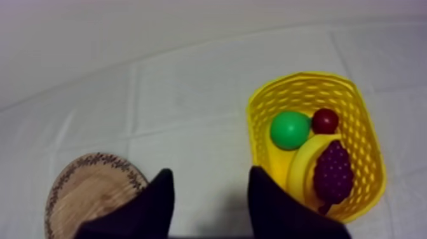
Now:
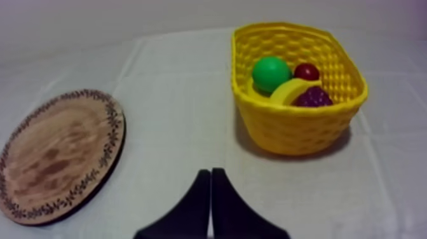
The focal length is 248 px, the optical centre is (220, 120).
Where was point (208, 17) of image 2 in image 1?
[205, 29]
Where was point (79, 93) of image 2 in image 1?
[94, 158]
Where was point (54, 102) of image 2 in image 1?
[73, 170]
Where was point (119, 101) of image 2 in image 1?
[138, 166]
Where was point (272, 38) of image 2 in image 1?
[289, 87]
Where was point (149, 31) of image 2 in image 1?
[142, 54]
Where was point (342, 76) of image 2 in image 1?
[363, 139]
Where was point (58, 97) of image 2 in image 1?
[75, 163]
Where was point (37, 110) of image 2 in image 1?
[60, 181]
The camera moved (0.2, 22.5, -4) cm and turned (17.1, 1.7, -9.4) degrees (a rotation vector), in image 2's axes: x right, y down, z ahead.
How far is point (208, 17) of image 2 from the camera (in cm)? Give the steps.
In image 1: (205, 29)
Lens distortion: too large to triangulate
Depth by eye: about 60.5 cm
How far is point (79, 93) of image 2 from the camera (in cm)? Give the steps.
In image 1: (94, 158)
Lens distortion: too large to triangulate
Depth by eye: about 46.3 cm
